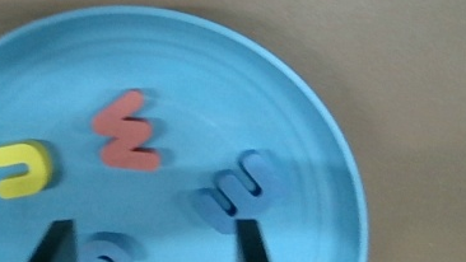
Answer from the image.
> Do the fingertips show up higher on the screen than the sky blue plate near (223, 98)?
no
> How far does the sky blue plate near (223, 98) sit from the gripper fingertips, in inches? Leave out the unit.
2.8
